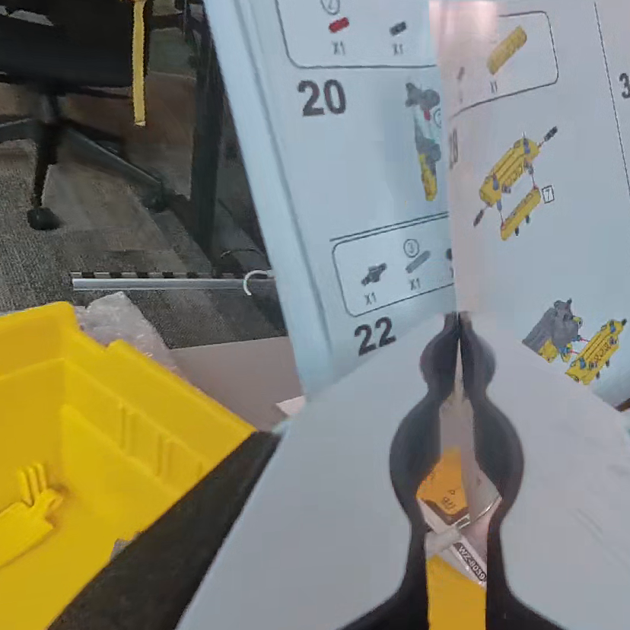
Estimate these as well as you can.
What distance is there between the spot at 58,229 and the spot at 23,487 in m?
1.857
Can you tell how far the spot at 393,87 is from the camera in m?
0.144
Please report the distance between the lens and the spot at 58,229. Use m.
2.065
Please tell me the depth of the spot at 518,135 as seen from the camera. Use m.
0.156
